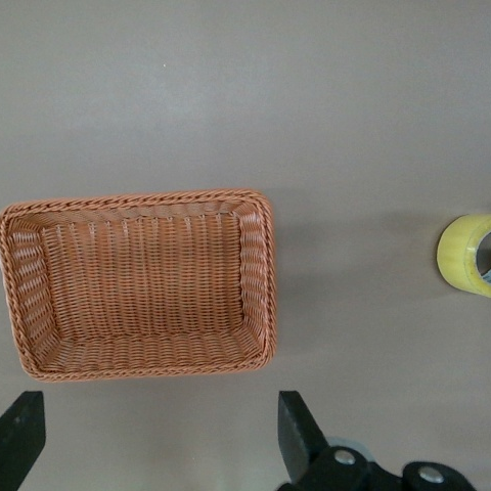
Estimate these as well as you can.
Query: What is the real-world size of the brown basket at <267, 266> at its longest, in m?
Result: I'd put the brown basket at <267, 266> at 0.341 m.
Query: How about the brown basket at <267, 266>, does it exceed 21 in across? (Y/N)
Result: N.
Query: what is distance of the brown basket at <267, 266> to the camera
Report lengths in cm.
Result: Roughly 49.9 cm from the viewpoint.
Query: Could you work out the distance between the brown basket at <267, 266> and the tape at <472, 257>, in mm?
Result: Somewhere around 271 mm.
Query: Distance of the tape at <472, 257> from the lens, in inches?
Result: That's 20.2 in.
